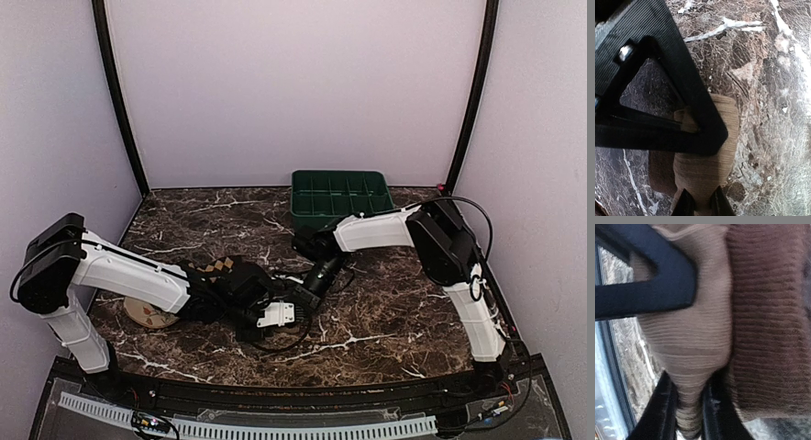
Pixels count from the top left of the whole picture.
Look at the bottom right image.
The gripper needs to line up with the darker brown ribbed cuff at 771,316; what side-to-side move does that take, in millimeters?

25 millimeters right.

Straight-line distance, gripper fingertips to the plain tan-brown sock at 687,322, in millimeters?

I'd put it at 27 millimeters.

